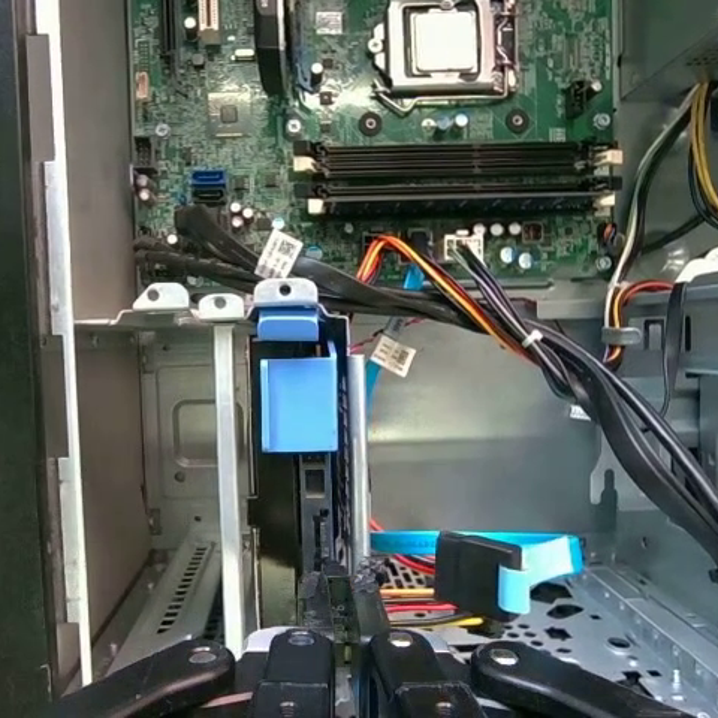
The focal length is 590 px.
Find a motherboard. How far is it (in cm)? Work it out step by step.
Pixel: (338, 123)
Endpoints: (135, 140), (612, 140)
Apparent size = 612 - 135 = 477 px
Real size ≈ 24.0 cm
Distance = focal length * real size / apparent size = 590 * 24.0 / 477 = 29.7 cm
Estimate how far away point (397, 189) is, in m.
0.29
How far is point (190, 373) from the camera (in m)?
0.32
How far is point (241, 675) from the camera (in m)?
0.11
